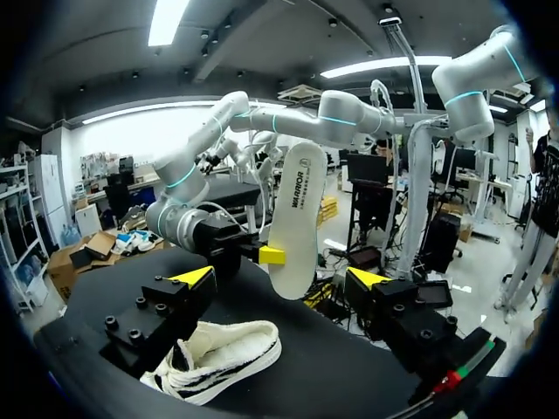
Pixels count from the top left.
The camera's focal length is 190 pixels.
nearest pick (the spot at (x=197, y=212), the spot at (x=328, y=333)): spot at (x=328, y=333)
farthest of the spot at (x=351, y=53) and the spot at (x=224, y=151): spot at (x=351, y=53)
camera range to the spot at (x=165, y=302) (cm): 6.0
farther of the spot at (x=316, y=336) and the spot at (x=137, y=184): spot at (x=137, y=184)
